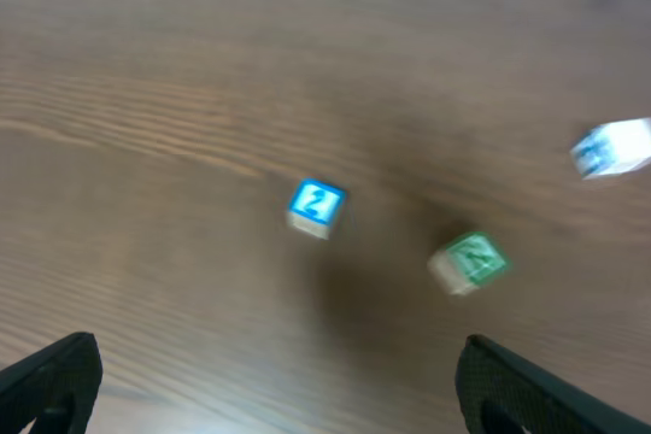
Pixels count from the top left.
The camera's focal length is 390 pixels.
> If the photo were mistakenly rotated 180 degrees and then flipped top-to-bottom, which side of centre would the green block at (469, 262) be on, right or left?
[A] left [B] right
A
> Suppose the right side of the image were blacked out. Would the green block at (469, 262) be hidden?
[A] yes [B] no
A
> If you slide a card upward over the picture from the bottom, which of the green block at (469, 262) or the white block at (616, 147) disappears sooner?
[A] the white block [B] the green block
B
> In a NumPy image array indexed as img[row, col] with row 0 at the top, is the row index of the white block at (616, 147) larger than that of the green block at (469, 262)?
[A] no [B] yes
A
